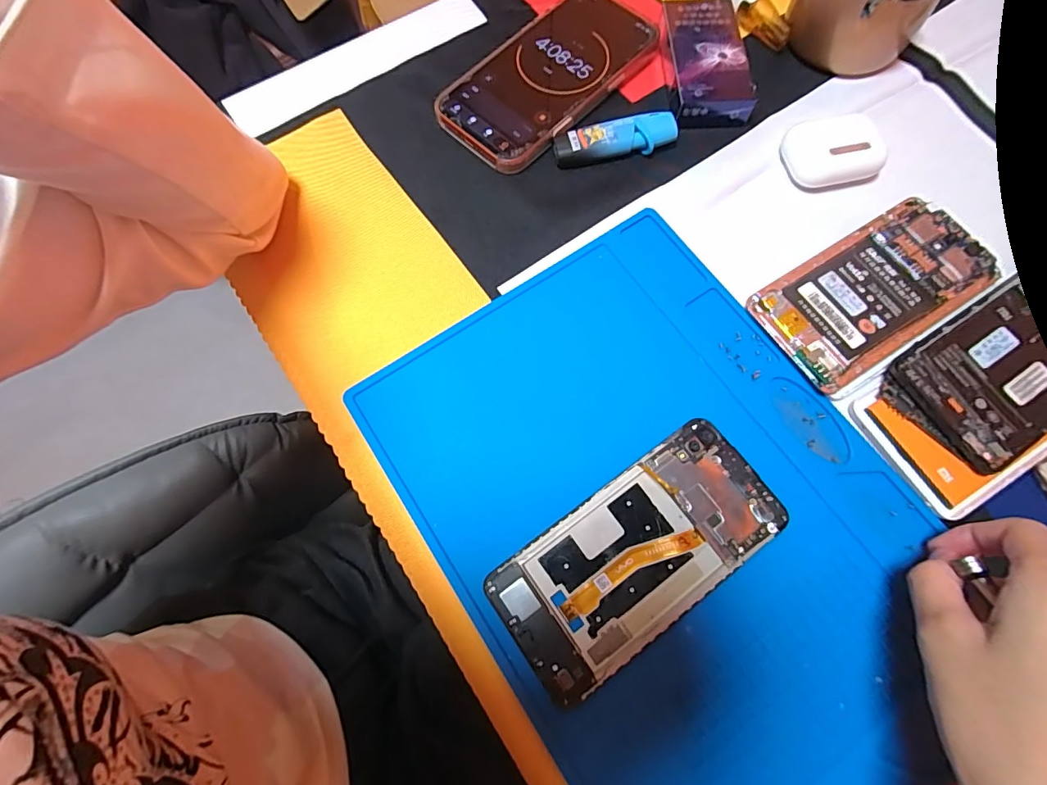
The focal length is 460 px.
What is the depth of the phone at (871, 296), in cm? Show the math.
Edge pixels: (785, 352), (964, 228)
Real span across the line of sight ~ 13.1 cm
Span in pixels = sqrt((964 - 785)**2 + (352 - 228)**2) = 218 px
Distance = focal length * real span / span in pixels = 460 * 13.1 / 218 = 27.6 cm
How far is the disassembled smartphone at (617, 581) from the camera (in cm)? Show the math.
Edge pixels: (521, 652), (751, 466)
Real span across the line of sight ~ 15.2 cm
Span in pixels = sqrt((751 - 521)**2 + (652 - 466)**2) = 296 px
Distance = focal length * real span / span in pixels = 460 * 15.2 / 296 = 23.6 cm
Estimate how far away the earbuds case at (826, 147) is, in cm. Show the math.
Edge pixels: (781, 163), (884, 142)
Real span across the line of sight ~ 6.9 cm
Span in pixels = sqrt((884 - 781)**2 + (163 - 142)**2) = 105 px
Distance = focal length * real span / span in pixels = 460 * 6.9 / 105 = 30.2 cm
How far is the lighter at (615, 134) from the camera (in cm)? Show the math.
Edge pixels: (553, 147), (678, 129)
Real span across the line of sight ~ 8.6 cm
Span in pixels = sqrt((678 - 553)**2 + (147 - 129)**2) = 126 px
Distance = focal length * real span / span in pixels = 460 * 8.6 / 126 = 31.4 cm
